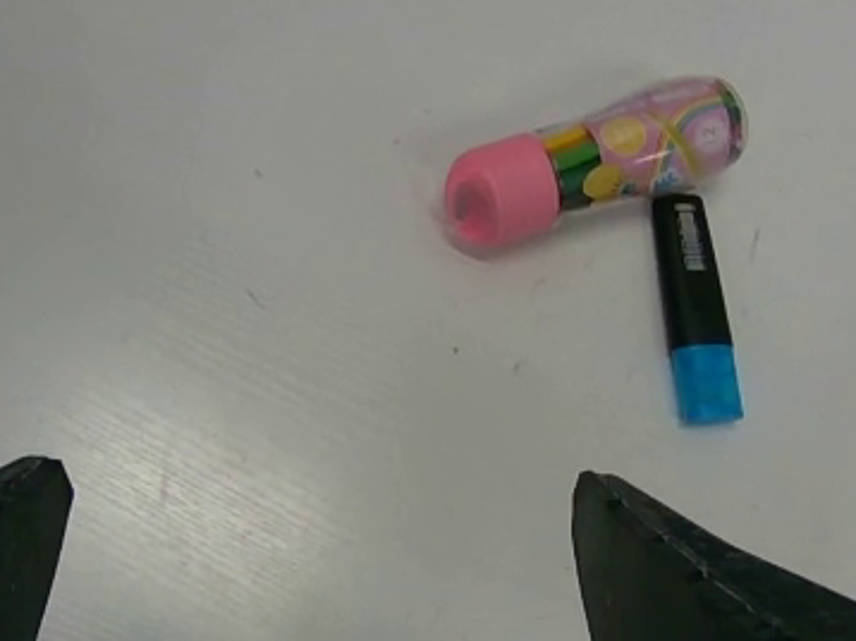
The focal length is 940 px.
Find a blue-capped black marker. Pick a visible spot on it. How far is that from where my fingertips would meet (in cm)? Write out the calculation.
Where the fingertips would meet: at (313, 487), depth ≈ 14.9 cm
Blue-capped black marker: at (699, 336), depth ≈ 40.4 cm
Forward = object depth − fingertip depth = 40.4 − 14.9 = 25.5 cm
Right of the fingertips ≈ 15.6 cm
Down from the fingertips ≈ -3.6 cm
Total distance = √(forward² + right² + down²) = √(25.5² + 15.6² + (-3.6)²) = 30.1 cm
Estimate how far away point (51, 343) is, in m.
0.379
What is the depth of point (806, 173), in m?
0.448
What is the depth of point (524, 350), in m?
0.406
